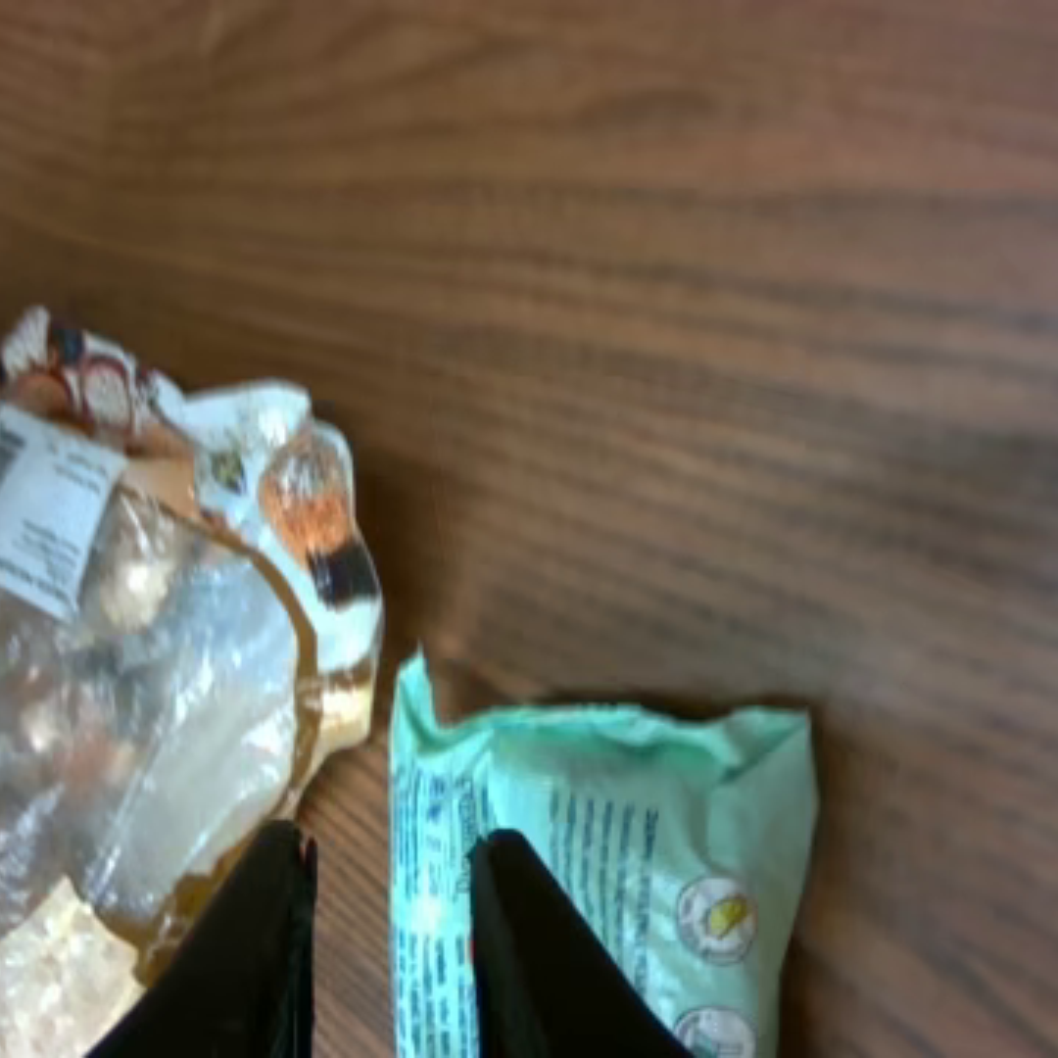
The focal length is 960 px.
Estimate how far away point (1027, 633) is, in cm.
14.9
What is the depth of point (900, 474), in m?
0.160
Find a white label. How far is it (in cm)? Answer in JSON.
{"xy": [13, 530], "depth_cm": 21.9}
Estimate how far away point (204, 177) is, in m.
0.246
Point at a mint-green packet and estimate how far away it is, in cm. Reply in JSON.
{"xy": [659, 806], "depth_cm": 13.9}
